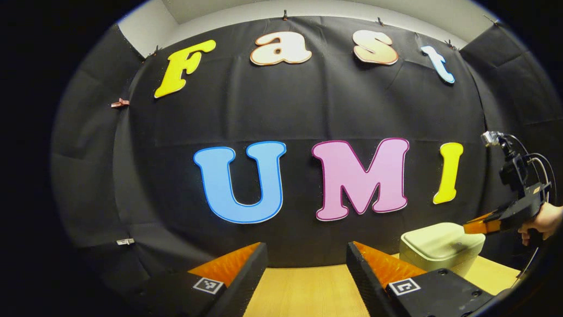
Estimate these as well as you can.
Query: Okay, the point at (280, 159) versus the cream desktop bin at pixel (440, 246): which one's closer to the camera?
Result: the cream desktop bin at pixel (440, 246)
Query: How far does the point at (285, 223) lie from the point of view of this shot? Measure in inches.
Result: about 23.0 in
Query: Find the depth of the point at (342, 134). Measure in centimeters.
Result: about 55.9 cm
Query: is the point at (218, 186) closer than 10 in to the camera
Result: no
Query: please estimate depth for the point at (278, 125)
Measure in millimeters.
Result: about 575 mm
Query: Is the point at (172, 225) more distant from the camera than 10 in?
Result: yes
